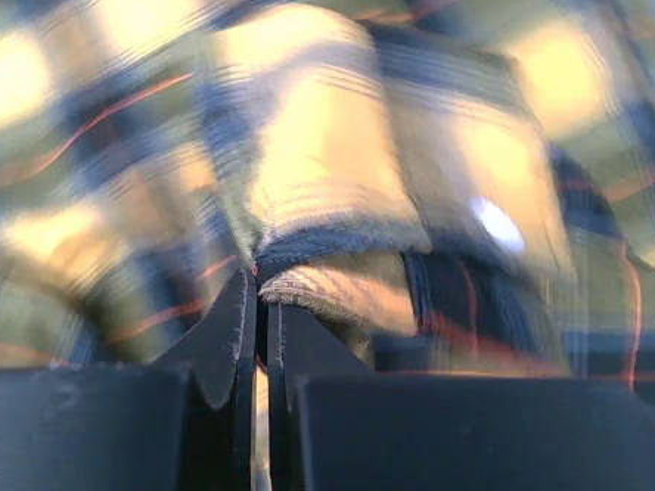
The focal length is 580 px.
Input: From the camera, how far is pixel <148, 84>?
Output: about 318 mm
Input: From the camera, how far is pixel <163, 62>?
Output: about 325 mm
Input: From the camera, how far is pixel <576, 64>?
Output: about 299 mm
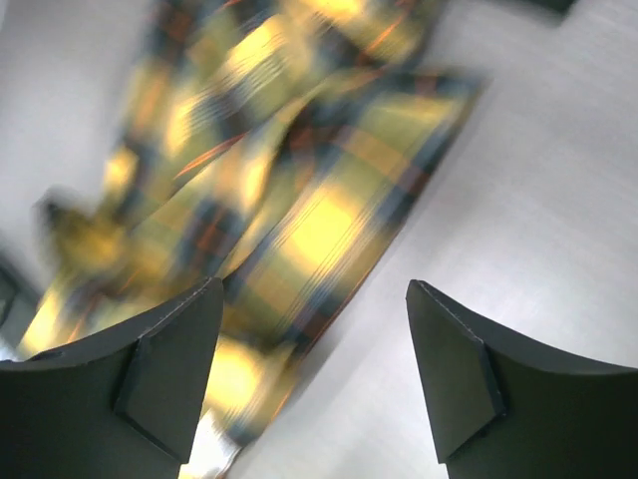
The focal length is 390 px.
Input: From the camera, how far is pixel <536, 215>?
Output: about 250 mm
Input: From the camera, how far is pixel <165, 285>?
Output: about 335 mm
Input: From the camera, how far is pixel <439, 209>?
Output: about 274 mm
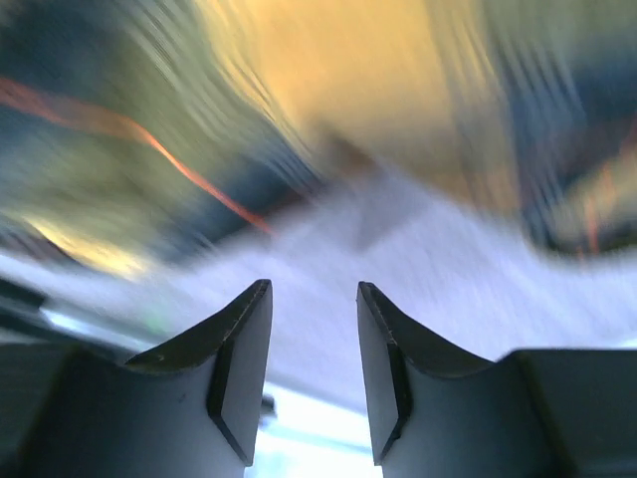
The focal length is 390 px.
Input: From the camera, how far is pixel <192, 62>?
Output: about 98 mm
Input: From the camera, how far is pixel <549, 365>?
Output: about 34 mm
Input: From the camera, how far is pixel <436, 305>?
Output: about 198 mm
